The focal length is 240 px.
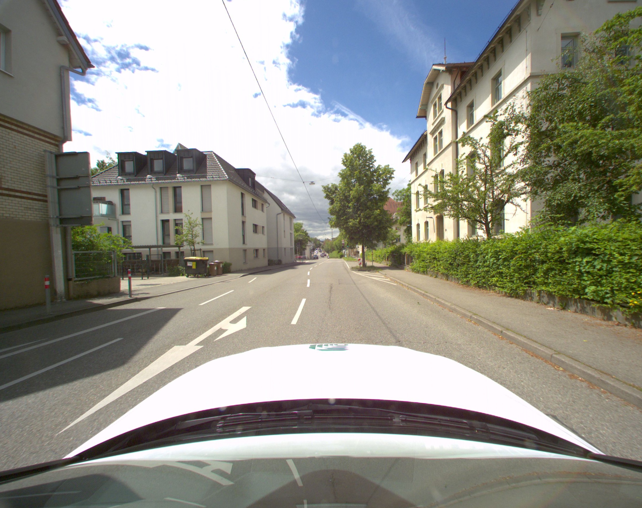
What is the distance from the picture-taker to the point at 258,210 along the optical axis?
94.4 ft

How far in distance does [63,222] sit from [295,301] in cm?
782

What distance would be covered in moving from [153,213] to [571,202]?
2664 cm

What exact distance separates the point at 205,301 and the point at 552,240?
9694 millimetres

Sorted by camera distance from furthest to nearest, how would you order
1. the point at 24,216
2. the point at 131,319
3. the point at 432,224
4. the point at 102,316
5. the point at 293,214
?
the point at 293,214 → the point at 432,224 → the point at 24,216 → the point at 102,316 → the point at 131,319

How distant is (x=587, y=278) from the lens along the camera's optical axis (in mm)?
4661

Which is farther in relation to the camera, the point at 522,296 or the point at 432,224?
the point at 432,224

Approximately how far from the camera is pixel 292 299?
26.6 feet

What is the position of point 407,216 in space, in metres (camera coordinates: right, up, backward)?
(16.06, 6.89, -46.82)

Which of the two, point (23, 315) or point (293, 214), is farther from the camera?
point (293, 214)

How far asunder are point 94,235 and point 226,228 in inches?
452

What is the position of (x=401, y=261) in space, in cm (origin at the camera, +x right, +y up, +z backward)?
(622, -72, -1963)

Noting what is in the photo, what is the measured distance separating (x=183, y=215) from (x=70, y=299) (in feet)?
47.7

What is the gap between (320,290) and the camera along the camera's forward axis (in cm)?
998

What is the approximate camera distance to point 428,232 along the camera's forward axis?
26.0 m

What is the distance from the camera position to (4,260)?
6489mm

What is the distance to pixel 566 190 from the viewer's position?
6325mm

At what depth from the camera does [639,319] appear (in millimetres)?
3921

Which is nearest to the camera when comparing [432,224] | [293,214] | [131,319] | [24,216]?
[131,319]

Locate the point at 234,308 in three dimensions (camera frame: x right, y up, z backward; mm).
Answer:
(-2578, -1557, -6815)

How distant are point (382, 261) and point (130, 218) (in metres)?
25.2

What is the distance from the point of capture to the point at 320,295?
9.01 m
